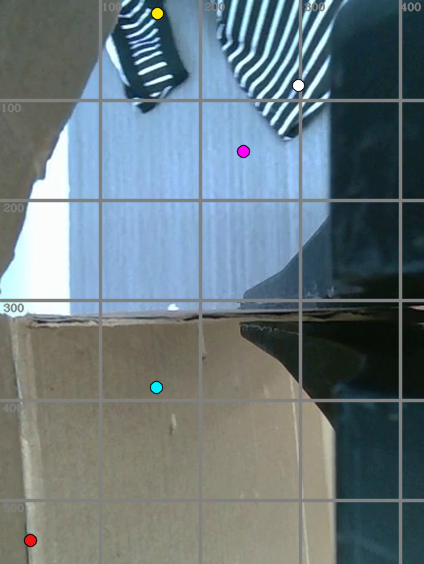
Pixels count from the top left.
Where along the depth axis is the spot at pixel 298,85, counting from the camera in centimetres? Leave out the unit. 31.6
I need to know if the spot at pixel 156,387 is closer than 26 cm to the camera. Yes
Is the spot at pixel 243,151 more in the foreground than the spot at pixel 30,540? No
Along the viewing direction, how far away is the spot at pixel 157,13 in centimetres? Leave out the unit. 36.9
